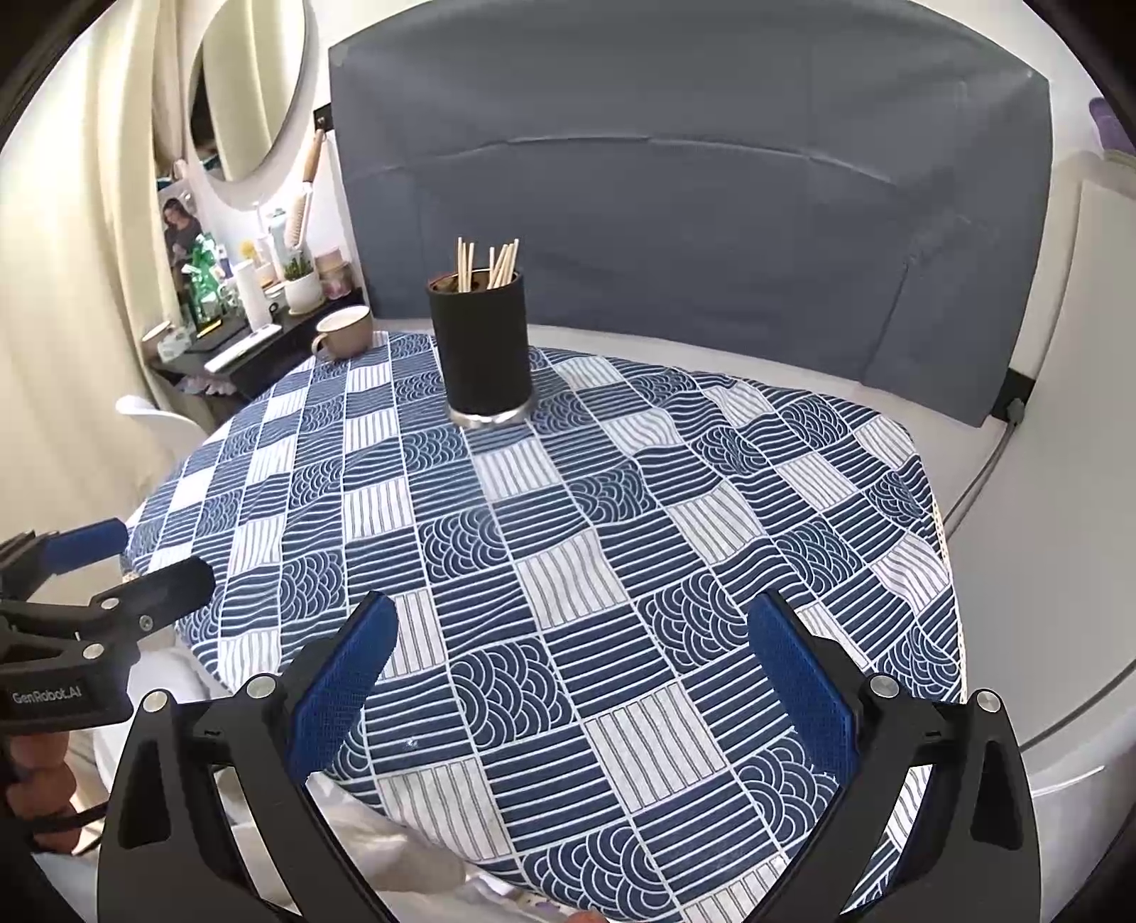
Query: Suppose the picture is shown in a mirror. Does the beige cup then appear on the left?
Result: no
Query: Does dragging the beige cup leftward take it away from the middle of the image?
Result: yes
